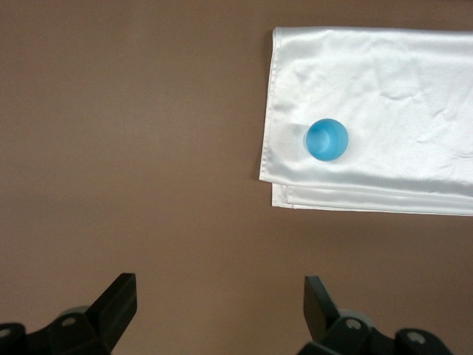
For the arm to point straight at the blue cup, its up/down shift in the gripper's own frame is 4in up.
